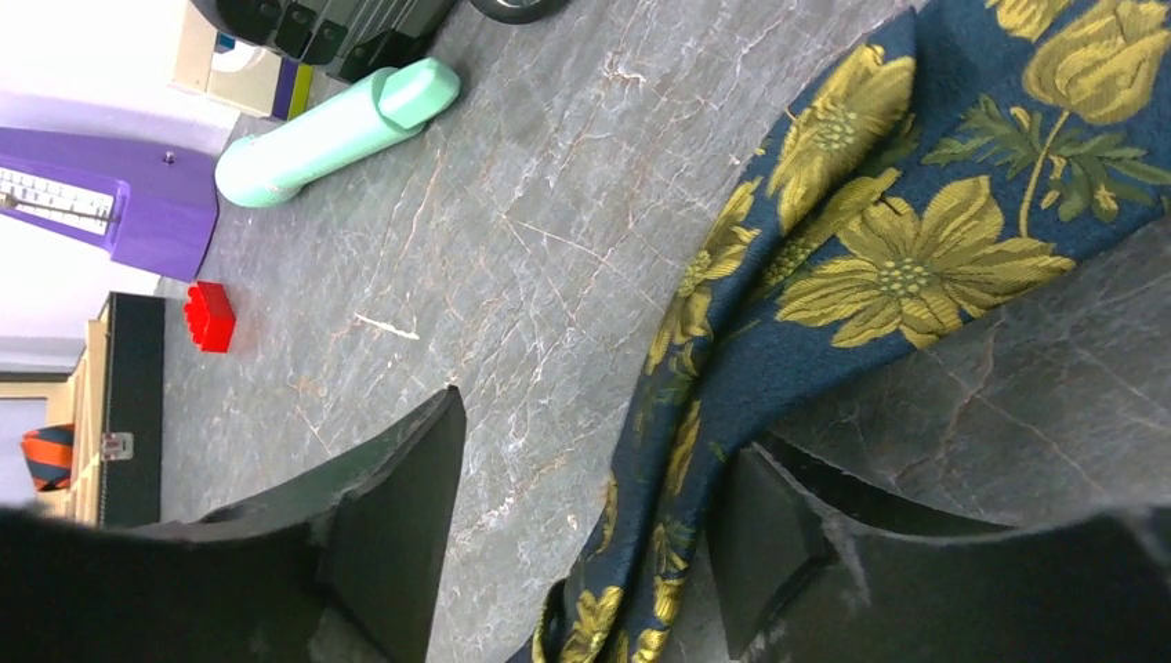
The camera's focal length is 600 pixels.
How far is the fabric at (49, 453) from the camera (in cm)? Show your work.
Physical span ≈ 7.2 cm
Edges: (46, 428), (55, 490)
Span in pixels = sqrt((55 - 46)^2 + (490 - 428)^2) = 63 px
Depth = focal length * physical span / span in pixels = 600 * 7.2 / 63 = 68.6 cm
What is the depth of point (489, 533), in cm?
22.6
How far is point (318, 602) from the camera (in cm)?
6.9
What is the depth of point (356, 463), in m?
0.095
